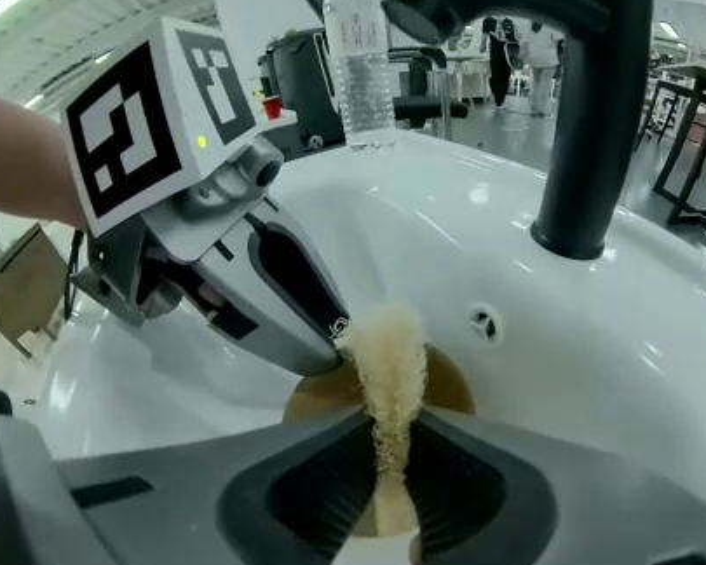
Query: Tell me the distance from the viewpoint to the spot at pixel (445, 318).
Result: 6.1 in
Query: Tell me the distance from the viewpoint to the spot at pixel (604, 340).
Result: 3.5 in
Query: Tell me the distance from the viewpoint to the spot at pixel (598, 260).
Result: 4.4 in
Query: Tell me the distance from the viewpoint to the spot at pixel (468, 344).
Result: 5.4 in
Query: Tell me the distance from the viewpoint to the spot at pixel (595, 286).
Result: 4.1 in
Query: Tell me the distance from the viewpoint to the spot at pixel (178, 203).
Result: 4.2 in
